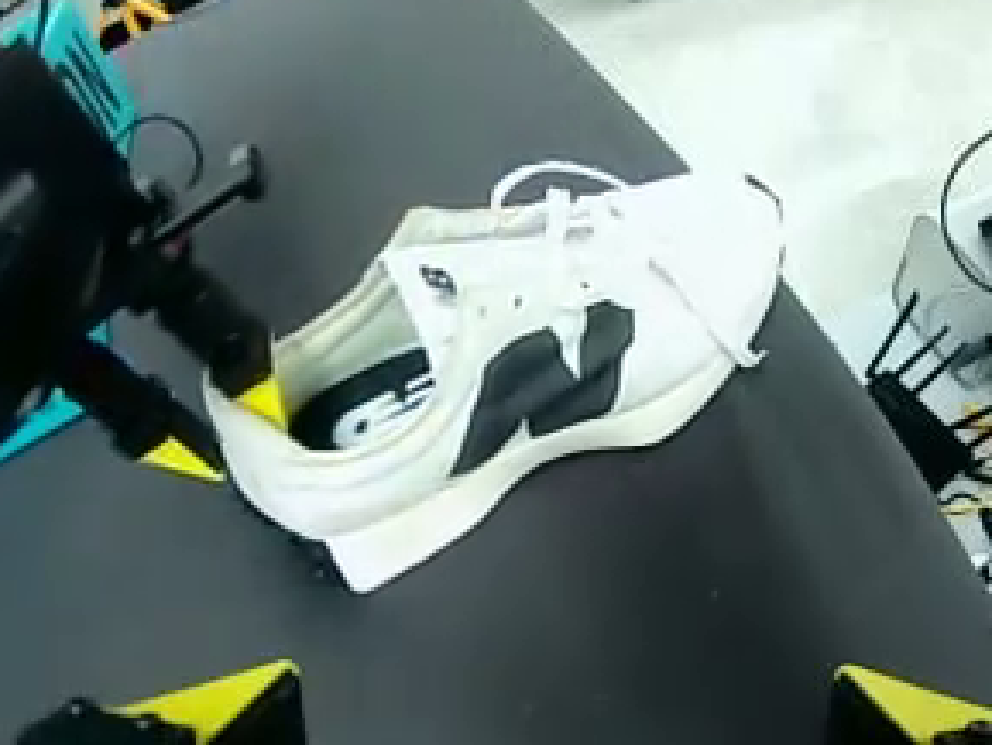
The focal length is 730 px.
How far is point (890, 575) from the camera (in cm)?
29.6
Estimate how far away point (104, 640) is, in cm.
32.7
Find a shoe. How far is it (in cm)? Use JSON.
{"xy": [520, 338], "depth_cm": 28.2}
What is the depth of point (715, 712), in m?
0.279
